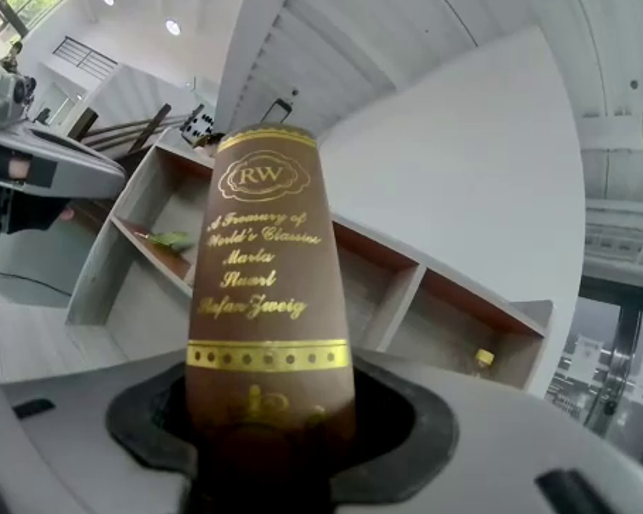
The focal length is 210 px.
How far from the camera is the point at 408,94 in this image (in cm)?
123.0

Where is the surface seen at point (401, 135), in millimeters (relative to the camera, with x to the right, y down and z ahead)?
(462, -660, 1072)

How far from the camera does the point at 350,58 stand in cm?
137.9

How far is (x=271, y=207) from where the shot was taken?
7.6cm

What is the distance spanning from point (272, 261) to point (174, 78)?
6.163 metres

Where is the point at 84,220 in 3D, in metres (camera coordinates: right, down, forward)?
(-3.054, -0.449, 1.725)

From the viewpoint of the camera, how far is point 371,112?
1.542 metres

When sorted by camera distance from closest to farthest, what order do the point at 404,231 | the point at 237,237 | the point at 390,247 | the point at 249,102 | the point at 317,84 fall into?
the point at 237,237 < the point at 390,247 < the point at 404,231 < the point at 317,84 < the point at 249,102

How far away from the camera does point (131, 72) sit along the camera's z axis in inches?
67.59

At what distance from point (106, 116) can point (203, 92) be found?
3.160 meters

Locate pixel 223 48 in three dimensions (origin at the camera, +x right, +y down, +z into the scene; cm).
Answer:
(-161.9, -381.2, 259.9)

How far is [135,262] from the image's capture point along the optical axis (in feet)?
1.525

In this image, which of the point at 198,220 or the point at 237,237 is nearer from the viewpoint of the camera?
the point at 237,237

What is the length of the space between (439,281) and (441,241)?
1.222 ft

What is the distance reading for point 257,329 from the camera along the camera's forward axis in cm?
6.2

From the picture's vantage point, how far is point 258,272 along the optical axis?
0.067 metres

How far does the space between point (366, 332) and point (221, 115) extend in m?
3.672

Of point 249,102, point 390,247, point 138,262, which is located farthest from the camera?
point 249,102

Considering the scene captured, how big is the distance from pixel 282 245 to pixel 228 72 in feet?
9.149

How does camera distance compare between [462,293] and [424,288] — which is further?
[424,288]

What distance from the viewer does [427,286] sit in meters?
0.369

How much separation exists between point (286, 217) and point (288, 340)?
0.141 ft

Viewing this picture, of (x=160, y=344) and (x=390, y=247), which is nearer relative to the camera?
(x=390, y=247)
